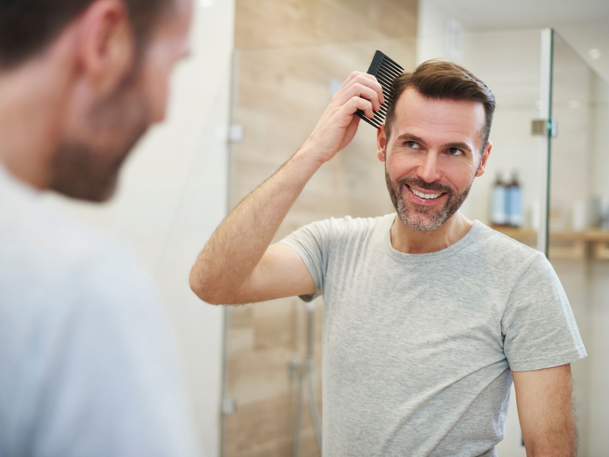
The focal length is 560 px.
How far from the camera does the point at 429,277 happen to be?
102 centimetres

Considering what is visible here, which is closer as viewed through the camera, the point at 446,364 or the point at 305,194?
the point at 446,364

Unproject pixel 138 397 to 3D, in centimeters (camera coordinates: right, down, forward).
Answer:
(-22, 22, 73)

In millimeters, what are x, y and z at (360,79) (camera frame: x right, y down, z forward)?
(104, -278, 1037)

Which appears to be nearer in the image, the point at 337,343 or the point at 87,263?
the point at 87,263

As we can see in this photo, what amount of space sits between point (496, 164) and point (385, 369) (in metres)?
1.02

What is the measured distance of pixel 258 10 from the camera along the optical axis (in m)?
1.94

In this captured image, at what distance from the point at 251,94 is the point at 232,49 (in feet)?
0.51

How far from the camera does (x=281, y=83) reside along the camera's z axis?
1878 mm

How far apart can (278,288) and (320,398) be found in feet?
3.17

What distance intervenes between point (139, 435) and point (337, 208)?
123cm

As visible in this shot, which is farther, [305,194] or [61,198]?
[305,194]

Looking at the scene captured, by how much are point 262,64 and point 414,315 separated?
3.86ft

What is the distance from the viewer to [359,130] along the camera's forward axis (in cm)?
179

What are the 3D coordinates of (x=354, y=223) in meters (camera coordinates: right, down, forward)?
(0.11, -0.01, 1.18)

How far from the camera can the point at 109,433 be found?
69cm

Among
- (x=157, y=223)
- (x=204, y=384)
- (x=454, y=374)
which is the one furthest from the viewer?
(x=204, y=384)

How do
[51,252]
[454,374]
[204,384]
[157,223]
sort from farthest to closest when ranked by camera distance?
[204,384] > [157,223] > [454,374] > [51,252]

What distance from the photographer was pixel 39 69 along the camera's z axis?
0.77m

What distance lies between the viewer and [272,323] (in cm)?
192

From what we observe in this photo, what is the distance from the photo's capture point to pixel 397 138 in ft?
3.41

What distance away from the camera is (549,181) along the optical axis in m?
1.54

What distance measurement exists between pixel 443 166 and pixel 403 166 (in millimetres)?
73
